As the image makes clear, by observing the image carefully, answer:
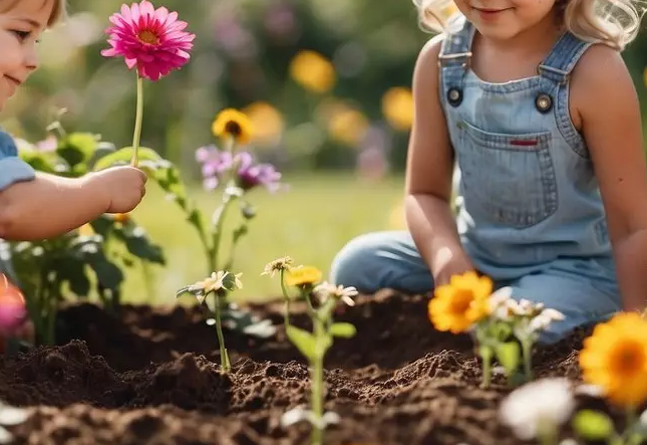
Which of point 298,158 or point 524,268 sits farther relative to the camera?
point 298,158

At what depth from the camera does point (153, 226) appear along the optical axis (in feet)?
17.0

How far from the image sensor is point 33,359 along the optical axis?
2.21 meters

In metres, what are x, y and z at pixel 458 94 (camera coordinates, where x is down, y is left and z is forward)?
(-0.28, -0.30, 2.80)

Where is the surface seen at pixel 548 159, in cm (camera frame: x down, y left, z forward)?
(-13, -48, 272)

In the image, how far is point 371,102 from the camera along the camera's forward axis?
9160mm

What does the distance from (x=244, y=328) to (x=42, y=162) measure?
1.83ft

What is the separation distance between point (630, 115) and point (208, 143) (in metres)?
5.54

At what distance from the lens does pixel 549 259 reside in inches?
112

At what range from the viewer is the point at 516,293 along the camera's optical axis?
2.78 m

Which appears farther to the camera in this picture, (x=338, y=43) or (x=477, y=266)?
(x=338, y=43)

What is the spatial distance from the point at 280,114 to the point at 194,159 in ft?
4.19

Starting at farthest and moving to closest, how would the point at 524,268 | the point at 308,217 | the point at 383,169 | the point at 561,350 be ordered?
the point at 383,169 → the point at 308,217 → the point at 524,268 → the point at 561,350

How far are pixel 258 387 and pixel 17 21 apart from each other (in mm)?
846

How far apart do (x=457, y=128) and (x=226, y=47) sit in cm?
610

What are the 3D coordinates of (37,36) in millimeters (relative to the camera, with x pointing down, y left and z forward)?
(-360, 556, 2449)

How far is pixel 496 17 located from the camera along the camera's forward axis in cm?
257

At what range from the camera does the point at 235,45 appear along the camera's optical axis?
8.52 m

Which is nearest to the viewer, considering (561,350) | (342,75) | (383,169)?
(561,350)

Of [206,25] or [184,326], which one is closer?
[184,326]

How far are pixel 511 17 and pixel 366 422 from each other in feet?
3.50

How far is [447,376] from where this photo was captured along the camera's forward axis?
217 centimetres

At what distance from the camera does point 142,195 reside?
238cm
